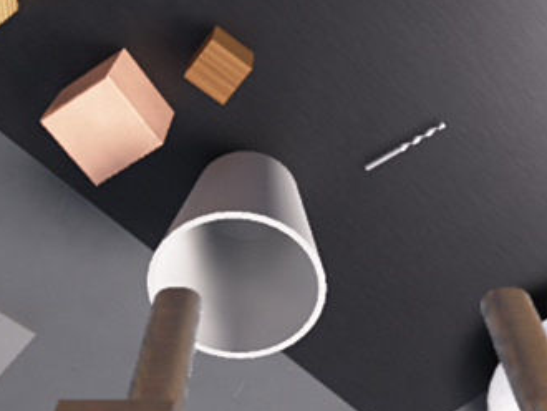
Say the depth of the cube at (219, 65). -> That's 14.9 in.
Judging from the image, how far is the cup at (244, 257) from the spot at pixel (277, 239)? -> 0.9 in
Let me check the distance from the spot at pixel (445, 222) to the block at (108, 118). -> Best guess: 8.1 in.
Is the block at (108, 118) out past 6 in from the camera? Return a boolean. -> true
